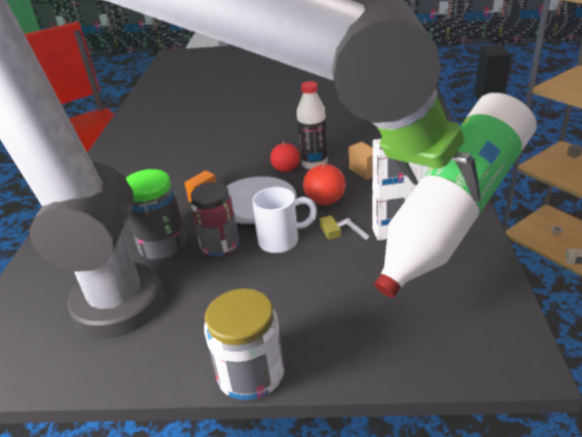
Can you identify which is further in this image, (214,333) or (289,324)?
(289,324)

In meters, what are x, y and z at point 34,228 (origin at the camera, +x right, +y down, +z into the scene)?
(-0.319, 0.012, 0.673)

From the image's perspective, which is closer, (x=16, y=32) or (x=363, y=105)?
(x=363, y=105)

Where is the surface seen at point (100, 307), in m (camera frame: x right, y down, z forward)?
(-0.274, 0.128, 0.777)

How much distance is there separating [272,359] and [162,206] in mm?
335

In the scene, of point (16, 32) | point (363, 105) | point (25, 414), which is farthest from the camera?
point (25, 414)

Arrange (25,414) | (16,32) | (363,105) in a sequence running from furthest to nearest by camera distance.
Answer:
(25,414) > (16,32) > (363,105)

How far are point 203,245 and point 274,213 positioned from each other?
136mm

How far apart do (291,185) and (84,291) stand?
17.89 inches

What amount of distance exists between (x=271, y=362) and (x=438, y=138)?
1.079ft

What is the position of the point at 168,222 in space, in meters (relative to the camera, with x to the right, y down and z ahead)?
(-0.200, 0.006, 0.878)

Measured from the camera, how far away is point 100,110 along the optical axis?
8.123 ft

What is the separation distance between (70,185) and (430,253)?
452 mm

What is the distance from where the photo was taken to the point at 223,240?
885 millimetres

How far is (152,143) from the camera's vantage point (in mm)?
1272

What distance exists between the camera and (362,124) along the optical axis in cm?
126.2

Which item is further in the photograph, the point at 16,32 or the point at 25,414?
the point at 25,414

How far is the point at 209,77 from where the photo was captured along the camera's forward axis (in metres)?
1.591

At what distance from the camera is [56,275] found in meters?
0.904

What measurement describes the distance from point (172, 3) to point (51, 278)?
569 mm

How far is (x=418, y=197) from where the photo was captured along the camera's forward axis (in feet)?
2.245

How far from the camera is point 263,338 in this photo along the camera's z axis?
62.4 centimetres

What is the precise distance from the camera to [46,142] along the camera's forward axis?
2.064ft
